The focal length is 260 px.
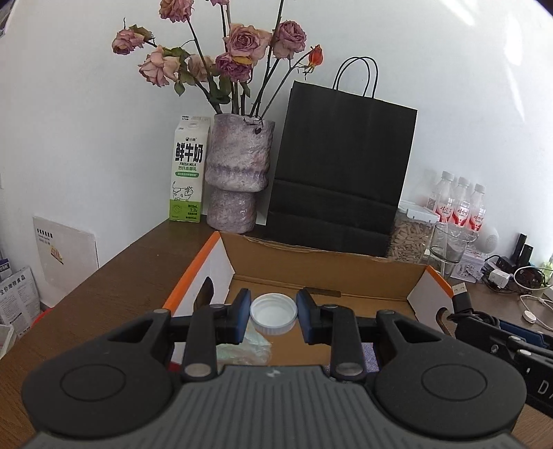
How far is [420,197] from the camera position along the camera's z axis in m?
0.59

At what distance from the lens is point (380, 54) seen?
0.48 m

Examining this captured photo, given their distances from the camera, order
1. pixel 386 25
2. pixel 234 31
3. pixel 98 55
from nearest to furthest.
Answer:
pixel 234 31
pixel 386 25
pixel 98 55

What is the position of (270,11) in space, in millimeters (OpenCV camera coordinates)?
(-9, -542, 466)

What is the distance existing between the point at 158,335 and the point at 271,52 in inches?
17.85

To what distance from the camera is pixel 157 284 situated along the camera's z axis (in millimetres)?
332

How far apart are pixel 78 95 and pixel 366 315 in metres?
0.98

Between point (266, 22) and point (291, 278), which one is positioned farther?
point (266, 22)

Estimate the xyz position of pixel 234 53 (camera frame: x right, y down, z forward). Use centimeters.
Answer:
(-6.3, -28.1, 33.6)

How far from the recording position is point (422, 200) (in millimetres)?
587

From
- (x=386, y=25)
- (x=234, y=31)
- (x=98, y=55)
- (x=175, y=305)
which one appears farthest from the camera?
(x=98, y=55)

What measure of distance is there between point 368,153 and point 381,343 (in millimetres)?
452

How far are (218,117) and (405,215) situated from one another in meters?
0.43

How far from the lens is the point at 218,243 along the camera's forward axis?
34.2 cm

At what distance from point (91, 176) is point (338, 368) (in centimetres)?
87.0

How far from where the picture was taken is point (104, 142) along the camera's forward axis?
0.62 meters

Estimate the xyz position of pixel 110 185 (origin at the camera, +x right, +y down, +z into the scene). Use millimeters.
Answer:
(-496, -139, 660)

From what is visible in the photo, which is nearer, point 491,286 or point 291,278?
point 291,278

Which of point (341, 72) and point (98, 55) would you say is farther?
point (98, 55)

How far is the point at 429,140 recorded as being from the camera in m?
0.54

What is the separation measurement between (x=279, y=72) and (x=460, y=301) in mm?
568

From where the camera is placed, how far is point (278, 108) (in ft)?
1.77

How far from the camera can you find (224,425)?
4.0cm
